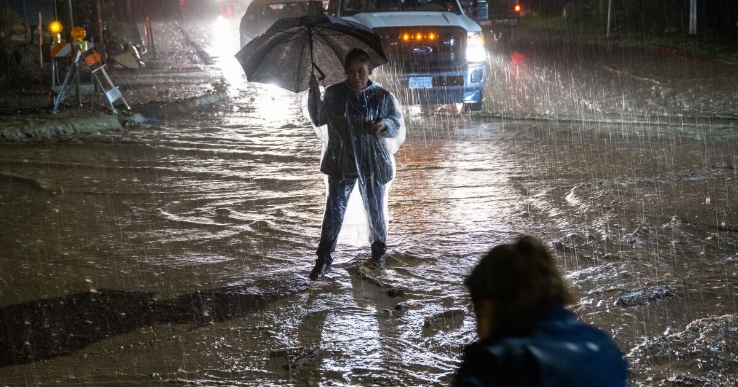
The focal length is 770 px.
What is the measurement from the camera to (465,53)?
40.9 ft

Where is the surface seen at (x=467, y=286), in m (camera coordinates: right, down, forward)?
(0.27, 0.25, 2.09)

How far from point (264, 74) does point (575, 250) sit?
9.26 feet

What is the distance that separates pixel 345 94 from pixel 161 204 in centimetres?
317

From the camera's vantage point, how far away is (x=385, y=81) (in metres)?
12.5

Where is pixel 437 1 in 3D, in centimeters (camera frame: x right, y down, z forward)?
(120, -336, 1341)

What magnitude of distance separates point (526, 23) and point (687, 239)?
104 feet

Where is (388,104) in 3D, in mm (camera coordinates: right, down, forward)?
(145, -646, 5570)

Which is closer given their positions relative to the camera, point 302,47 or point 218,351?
point 218,351

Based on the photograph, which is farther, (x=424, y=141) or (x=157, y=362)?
(x=424, y=141)

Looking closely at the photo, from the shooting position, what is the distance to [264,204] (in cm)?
781

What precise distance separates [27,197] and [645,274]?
6.20m

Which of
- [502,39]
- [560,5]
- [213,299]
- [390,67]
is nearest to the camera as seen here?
[213,299]

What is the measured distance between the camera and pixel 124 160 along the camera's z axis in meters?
10.0

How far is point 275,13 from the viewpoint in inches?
900

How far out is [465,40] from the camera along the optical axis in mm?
12461

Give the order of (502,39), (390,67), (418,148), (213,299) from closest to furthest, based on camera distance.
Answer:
1. (213,299)
2. (418,148)
3. (390,67)
4. (502,39)

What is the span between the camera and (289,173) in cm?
913

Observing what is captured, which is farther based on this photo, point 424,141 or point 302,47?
point 424,141

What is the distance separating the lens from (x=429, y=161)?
9.61m

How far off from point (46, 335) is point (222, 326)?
1.06 meters

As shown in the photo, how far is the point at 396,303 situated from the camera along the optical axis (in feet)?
17.1

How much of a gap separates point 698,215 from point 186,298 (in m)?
4.50
